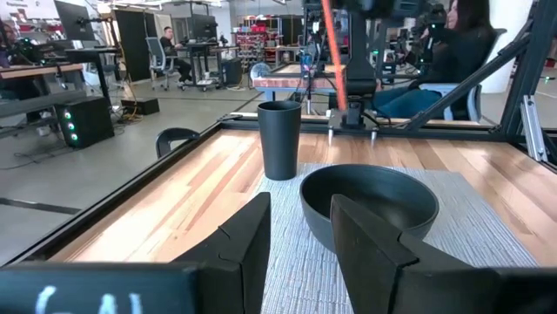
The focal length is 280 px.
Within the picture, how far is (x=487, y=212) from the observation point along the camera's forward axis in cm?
41.7

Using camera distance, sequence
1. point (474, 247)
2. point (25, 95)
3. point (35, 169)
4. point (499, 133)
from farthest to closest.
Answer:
point (25, 95)
point (35, 169)
point (499, 133)
point (474, 247)

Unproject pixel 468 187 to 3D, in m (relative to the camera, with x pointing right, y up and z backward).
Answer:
(0.327, -0.048, -0.485)

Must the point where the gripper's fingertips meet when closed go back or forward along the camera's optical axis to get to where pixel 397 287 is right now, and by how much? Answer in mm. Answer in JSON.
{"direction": "back", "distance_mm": 49}

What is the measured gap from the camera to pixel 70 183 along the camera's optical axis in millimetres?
2545

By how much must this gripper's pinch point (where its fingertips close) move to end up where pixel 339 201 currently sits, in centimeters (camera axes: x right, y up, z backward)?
(1.1, 0.5, 1.1)

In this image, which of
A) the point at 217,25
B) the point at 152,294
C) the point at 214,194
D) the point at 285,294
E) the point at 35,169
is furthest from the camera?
the point at 217,25

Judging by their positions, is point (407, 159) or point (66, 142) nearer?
point (407, 159)

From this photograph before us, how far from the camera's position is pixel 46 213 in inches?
83.70

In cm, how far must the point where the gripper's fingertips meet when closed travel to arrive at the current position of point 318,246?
27.2

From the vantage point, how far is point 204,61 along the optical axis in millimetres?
5237

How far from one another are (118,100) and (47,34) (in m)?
1.353

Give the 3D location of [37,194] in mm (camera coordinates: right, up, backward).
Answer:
(-2070, -296, -2377)

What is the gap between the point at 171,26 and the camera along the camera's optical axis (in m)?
4.821

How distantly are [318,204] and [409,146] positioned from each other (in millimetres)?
400

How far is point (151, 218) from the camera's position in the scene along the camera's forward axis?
42.5 cm

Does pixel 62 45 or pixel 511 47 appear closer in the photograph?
pixel 511 47

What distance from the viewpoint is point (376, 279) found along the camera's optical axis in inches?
2.74

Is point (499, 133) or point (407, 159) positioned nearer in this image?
point (407, 159)

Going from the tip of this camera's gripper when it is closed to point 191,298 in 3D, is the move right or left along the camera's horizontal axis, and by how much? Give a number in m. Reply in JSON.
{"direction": "left", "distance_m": 0.021}

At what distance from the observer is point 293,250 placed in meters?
0.357

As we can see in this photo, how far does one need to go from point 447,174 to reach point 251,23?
515.2 cm

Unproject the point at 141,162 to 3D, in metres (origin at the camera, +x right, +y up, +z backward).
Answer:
(-1.454, -0.026, -2.932)

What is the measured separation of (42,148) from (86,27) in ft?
5.260

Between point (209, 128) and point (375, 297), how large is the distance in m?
0.751

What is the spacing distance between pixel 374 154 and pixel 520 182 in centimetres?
26.1

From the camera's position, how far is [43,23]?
327.6 cm
